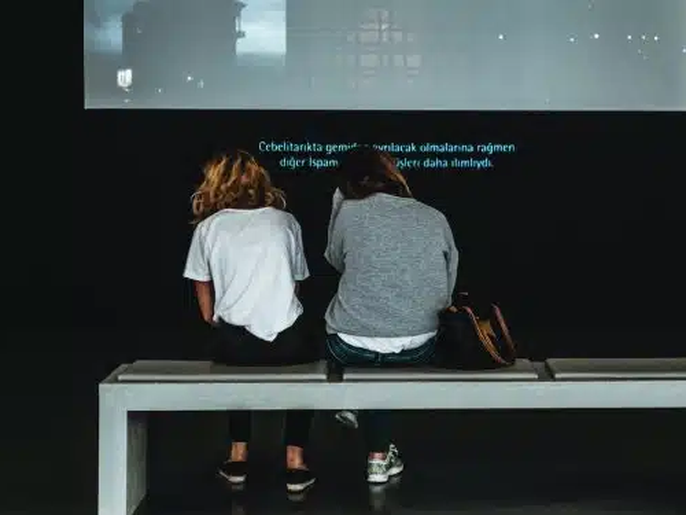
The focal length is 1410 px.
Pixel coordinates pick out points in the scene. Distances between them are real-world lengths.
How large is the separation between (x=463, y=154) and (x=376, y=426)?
5.03 meters

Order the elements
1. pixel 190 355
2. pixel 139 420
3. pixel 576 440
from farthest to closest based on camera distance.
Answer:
pixel 190 355, pixel 576 440, pixel 139 420

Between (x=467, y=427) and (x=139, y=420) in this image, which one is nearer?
(x=139, y=420)

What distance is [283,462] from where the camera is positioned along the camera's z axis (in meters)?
5.37

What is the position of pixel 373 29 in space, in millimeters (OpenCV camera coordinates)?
(209, -1540, 9506)

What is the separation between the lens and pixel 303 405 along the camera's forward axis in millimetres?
4319

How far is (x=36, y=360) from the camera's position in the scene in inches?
328

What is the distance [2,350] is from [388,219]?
4715 millimetres

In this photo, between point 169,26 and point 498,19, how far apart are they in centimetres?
221

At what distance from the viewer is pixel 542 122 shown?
9639 mm

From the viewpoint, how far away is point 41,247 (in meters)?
9.88

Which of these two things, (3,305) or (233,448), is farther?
(3,305)

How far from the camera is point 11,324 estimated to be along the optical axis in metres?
9.91

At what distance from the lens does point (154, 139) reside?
9.73 meters

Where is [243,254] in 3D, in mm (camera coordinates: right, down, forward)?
(-335, -9, 4748)

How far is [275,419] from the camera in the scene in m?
6.24

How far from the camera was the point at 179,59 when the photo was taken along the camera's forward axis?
9.46 meters

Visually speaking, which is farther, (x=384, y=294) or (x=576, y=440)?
(x=576, y=440)

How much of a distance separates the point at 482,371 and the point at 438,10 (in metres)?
5.35

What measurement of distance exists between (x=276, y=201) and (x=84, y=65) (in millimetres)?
4956

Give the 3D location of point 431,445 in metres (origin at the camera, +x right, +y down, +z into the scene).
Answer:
(0.36, 0.76, 5.66)

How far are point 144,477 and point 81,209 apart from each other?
529 centimetres

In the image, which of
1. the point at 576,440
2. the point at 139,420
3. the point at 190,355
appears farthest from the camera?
the point at 190,355
